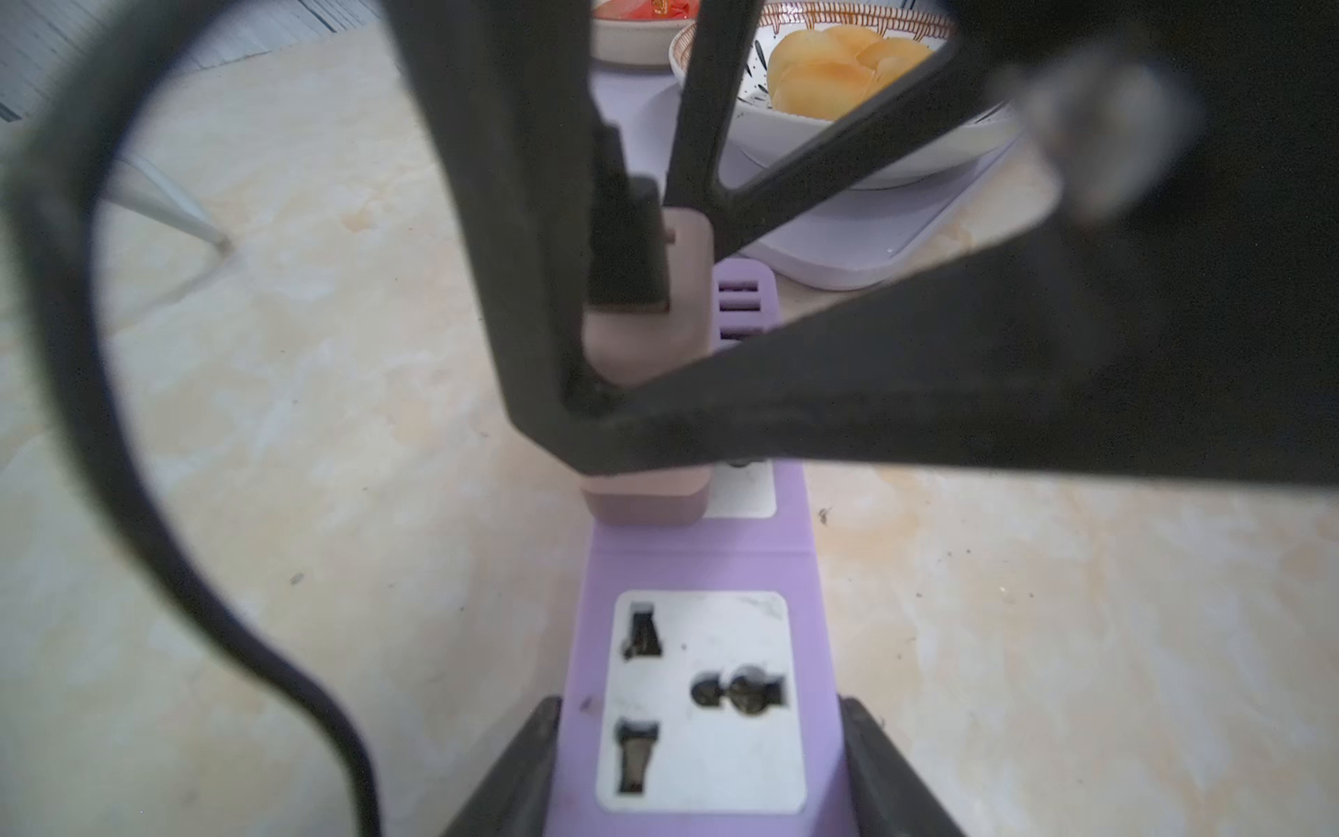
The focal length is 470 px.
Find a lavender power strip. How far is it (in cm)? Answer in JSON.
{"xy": [727, 553], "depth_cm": 8.9}
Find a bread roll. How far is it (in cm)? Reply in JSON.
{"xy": [806, 44], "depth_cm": 24.0}
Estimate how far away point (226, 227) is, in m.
0.201
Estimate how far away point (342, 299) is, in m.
0.177
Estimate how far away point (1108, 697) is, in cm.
10.8
